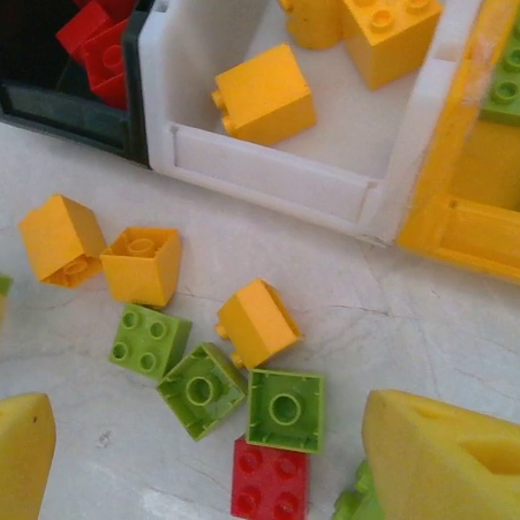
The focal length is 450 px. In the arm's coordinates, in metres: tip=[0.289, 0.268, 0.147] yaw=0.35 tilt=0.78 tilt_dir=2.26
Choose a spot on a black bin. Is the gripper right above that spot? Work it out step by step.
Black bin: pixel (57, 105)
Going straight down, the gripper lands at: (287, 390)
Offset right in the image ≈ -0.114 m
Offset up in the image ≈ 0.149 m
Image right, in the arm's axes = (cos(yaw), sin(yaw)) = (cos(0.35), sin(0.35)) = (0.939, 0.343)
Image up, in the arm's axes = (-sin(yaw), cos(yaw)) = (-0.343, 0.939)
Move = offset right · image right + offset up · image up = -0.114 · (0.939, 0.343) + 0.149 · (-0.343, 0.939) = (-0.158, 0.101) m
Target = tip + move = (0.289, 0.268) + (-0.158, 0.101) = (0.131, 0.369) m
Distance to move = √((-0.158)² + 0.101²) = 0.188 m
Lined up (within 0.02 m)? 0.188 ≥ 0.02, so no
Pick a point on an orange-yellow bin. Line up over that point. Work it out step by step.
Orange-yellow bin: pixel (494, 238)
Going straight down, the gripper lands at: (287, 390)
Offset right in the image ≈ 0.081 m
Offset up in the image ≈ 0.053 m
Image right, in the arm's axes = (cos(yaw), sin(yaw)) = (cos(0.35), sin(0.35)) = (0.939, 0.343)
Image up, in the arm's axes = (-sin(yaw), cos(yaw)) = (-0.343, 0.939)
Move = offset right · image right + offset up · image up = 0.081 · (0.939, 0.343) + 0.053 · (-0.343, 0.939) = (0.058, 0.078) m
Target = tip + move = (0.289, 0.268) + (0.058, 0.078) = (0.347, 0.346) m
Distance to move = √(0.058² + 0.078²) = 0.097 m
Lined up before the move (within 0.02 m)? 0.097 ≥ 0.02, so no
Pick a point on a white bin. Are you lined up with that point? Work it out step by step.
White bin: pixel (274, 168)
Going straight down, the gripper lands at: (287, 390)
Offset right in the image ≈ 0.003 m
Offset up in the image ≈ 0.093 m
Image right, in the arm's axes = (cos(yaw), sin(yaw)) = (cos(0.35), sin(0.35)) = (0.939, 0.343)
Image up, in the arm's axes = (-sin(yaw), cos(yaw)) = (-0.343, 0.939)
Move = offset right · image right + offset up · image up = 0.003 · (0.939, 0.343) + 0.093 · (-0.343, 0.939) = (-0.029, 0.088) m
Target = tip + move = (0.289, 0.268) + (-0.029, 0.088) = (0.260, 0.356) m
Distance to move = √((-0.029)² + 0.088²) = 0.093 m
Lined up (within 0.02 m)? 0.093 ≥ 0.02, so no
